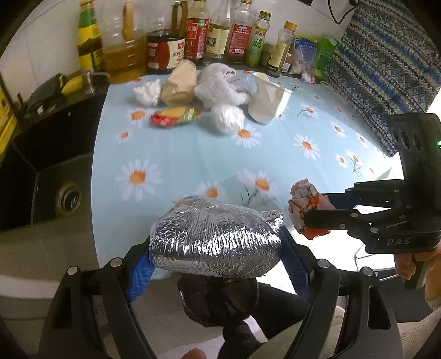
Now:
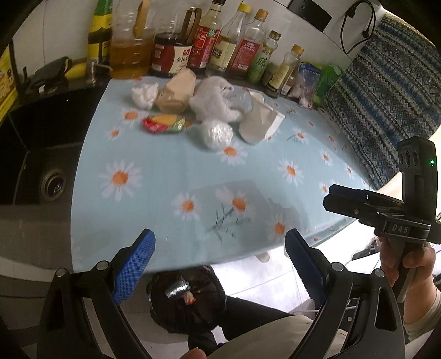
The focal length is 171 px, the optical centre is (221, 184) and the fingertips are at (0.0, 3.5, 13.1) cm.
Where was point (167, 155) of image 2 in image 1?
[182, 146]
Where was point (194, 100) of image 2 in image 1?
[199, 89]
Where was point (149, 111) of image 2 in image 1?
[156, 108]
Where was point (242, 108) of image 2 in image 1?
[248, 90]
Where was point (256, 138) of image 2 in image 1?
[267, 117]
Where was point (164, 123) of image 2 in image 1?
[174, 116]
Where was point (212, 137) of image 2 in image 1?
[225, 122]
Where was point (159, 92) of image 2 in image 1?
[162, 87]
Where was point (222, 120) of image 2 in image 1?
[231, 104]
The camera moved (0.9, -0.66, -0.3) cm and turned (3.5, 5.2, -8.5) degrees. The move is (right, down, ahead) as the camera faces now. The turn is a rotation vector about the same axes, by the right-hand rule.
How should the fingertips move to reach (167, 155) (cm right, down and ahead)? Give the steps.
Same point in image 1: (182, 146)
Lens distortion: small
Without the rotation = (182, 146) rotated by (-3.5, -5.2, 8.5) degrees = (171, 150)
Shift in y = 150 - 155 = -5 px, too small to triangulate
Depth ≈ 25.0 cm
Right of the camera ≈ -8.3 cm
Down from the camera ≈ -4.5 cm
Offset = (right, down, depth) - fingertips = (-8.3, -4.5, 25.0) - (0.0, 3.5, 13.1) = (-8.3, -8.0, 11.9) cm
Between the fingers? no
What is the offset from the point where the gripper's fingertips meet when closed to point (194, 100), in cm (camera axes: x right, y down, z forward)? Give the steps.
Same point in image 1: (199, 89)
Lens distortion: too large to triangulate
Depth ≈ 26.2 cm
Right of the camera ≈ -4.6 cm
Down from the camera ≈ -14.3 cm
Offset = (right, down, depth) - fingertips = (-4.6, -14.3, 26.2) - (0.0, 3.5, 13.1) = (-4.6, -17.8, 13.1) cm
Between the fingers? no
